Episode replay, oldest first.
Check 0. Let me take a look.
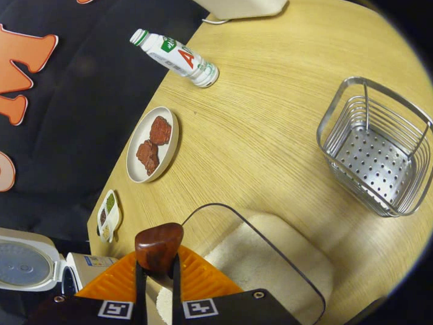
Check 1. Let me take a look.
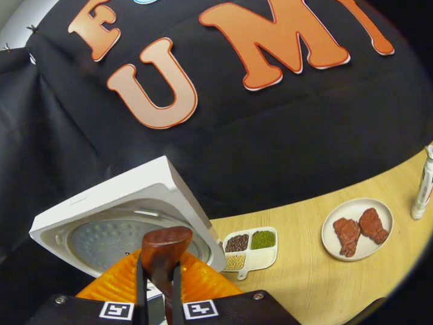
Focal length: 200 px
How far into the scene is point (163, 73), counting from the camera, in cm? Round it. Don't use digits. Fifty-six centimetres.
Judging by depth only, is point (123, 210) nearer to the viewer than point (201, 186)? Yes.
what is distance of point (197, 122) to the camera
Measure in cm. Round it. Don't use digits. Sixty-five centimetres.
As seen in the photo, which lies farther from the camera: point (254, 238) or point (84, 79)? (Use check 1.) Point (84, 79).
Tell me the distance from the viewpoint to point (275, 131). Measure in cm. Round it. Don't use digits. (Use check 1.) Fifty-nine centimetres.
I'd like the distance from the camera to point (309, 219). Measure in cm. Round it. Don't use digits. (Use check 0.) Twenty centimetres.
